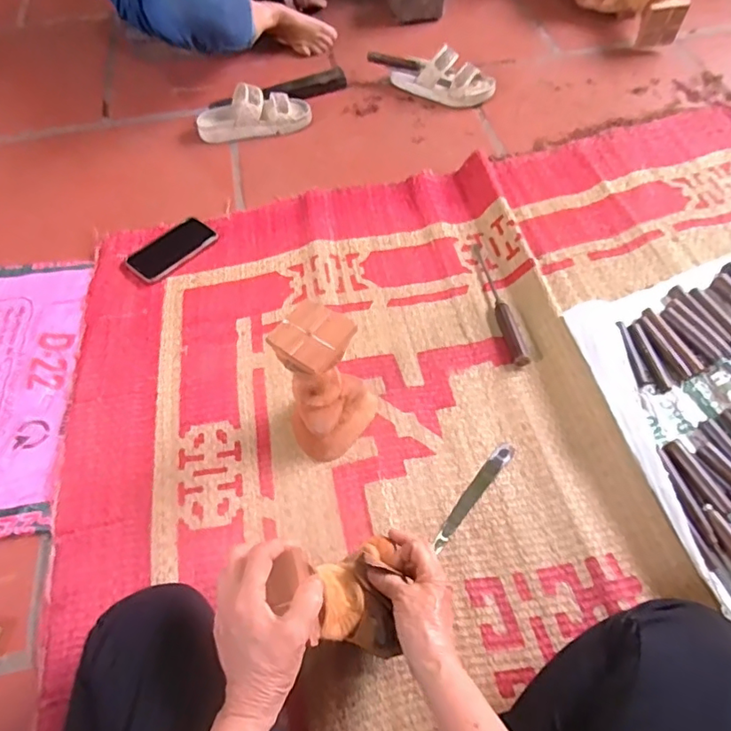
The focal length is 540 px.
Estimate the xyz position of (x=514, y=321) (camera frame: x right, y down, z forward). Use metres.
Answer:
(0.222, -0.065, 0.803)

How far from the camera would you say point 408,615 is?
1.642ft

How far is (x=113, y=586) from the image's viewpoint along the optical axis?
631 millimetres

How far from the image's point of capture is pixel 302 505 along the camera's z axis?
67.9 cm

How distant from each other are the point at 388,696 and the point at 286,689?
7.48 inches

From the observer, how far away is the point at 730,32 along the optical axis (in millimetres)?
1152

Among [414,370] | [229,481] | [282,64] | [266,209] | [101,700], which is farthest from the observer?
[282,64]

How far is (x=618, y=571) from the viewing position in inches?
24.11

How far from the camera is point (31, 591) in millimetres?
625

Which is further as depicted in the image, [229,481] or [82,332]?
[82,332]

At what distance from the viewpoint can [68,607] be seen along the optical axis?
61.5 cm

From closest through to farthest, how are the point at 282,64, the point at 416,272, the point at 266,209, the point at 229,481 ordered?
1. the point at 229,481
2. the point at 416,272
3. the point at 266,209
4. the point at 282,64

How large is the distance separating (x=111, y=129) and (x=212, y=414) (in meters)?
0.724

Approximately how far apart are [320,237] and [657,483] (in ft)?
2.047

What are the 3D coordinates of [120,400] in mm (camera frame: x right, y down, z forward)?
(-343, 49, 754)

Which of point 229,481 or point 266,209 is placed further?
point 266,209

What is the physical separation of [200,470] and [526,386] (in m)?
0.453

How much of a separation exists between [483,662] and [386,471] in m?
0.238

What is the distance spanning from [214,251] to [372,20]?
2.501 feet

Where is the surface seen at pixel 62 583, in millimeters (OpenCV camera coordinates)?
(-353, 253, 628)

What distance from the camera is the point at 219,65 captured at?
3.931 ft

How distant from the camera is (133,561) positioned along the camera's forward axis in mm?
647

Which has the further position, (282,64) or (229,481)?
(282,64)
